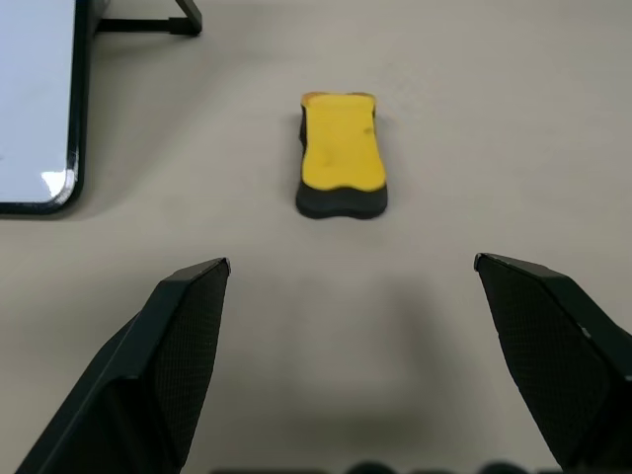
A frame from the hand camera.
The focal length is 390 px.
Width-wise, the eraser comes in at 3.3 centimeters.
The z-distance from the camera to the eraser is 16.8 centimeters.
